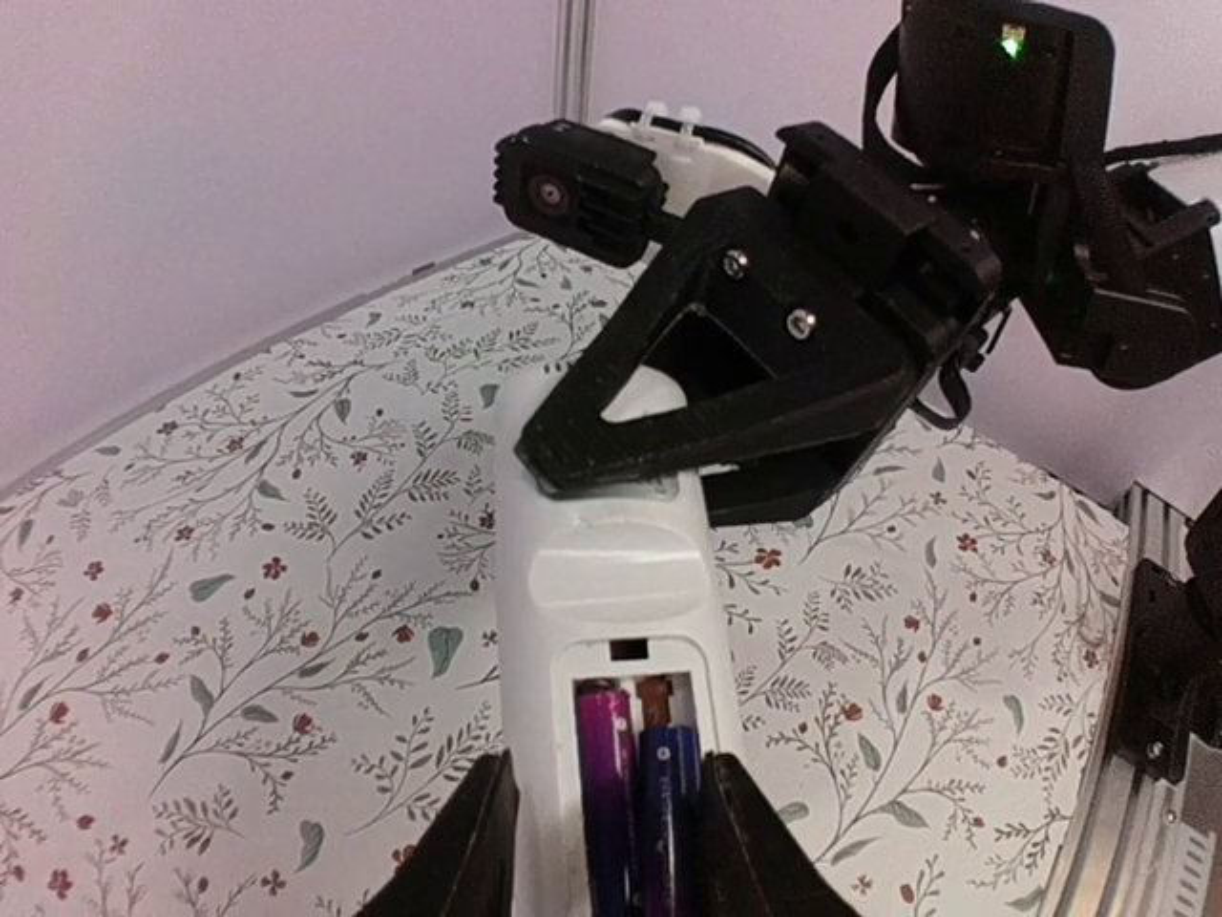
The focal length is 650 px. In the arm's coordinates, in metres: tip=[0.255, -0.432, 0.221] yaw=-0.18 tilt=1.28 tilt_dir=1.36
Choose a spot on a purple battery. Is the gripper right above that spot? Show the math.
Purple battery: pixel (604, 711)
Where the gripper would land: (603, 798)
Error right in the image ≈ 0.000 m
Error up in the image ≈ 0.014 m
Image right, in the arm's axes = (cos(yaw), sin(yaw)) = (cos(-0.18), sin(-0.18)) = (0.984, -0.179)
Image up, in the arm's axes = (-sin(yaw), cos(yaw)) = (0.179, 0.984)
Move = error right × image right + error up × image up = 0.000 × (0.984, -0.179) + 0.014 × (0.179, 0.984) = (0.003, 0.014) m
Target = tip + move = (0.255, -0.432) + (0.003, 0.014) = (0.258, -0.418) m
Length of the move = √(0.003² + 0.014²) = 0.014 m
Lined up (within 0.02 m)? 0.014 < 0.02, so yes
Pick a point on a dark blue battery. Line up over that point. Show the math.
Dark blue battery: pixel (669, 746)
Where the gripper would land: (603, 798)
Error right in the image ≈ 0.011 m
Error up in the image ≈ 0.007 m
Image right, in the arm's axes = (cos(yaw), sin(yaw)) = (cos(-0.18), sin(-0.18)) = (0.984, -0.179)
Image up, in the arm's axes = (-sin(yaw), cos(yaw)) = (0.179, 0.984)
Move = error right × image right + error up × image up = 0.011 × (0.984, -0.179) + 0.007 × (0.179, 0.984) = (0.012, 0.005) m
Target = tip + move = (0.255, -0.432) + (0.012, 0.005) = (0.267, -0.427) m
Length of the move = √(0.012² + 0.005²) = 0.013 m
Lined up to begin with (within 0.02 m)? 0.013 < 0.02, so yes
